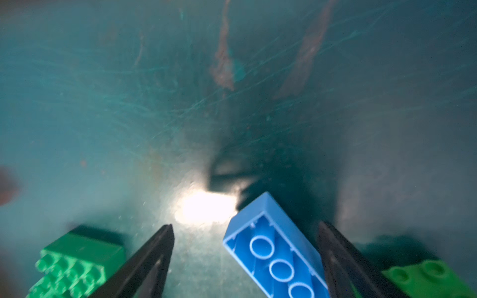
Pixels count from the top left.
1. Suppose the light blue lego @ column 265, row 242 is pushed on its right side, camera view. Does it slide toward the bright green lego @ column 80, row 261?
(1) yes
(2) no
1
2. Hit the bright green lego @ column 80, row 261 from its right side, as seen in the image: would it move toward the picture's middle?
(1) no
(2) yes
1
